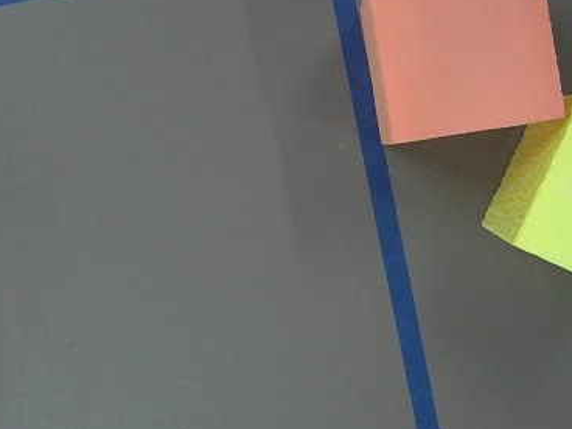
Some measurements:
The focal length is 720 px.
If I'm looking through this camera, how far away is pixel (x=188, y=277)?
about 33.5 centimetres
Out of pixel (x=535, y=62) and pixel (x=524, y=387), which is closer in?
pixel (x=535, y=62)
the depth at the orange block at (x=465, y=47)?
about 24.5 centimetres
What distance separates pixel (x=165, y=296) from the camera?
about 33.7 centimetres
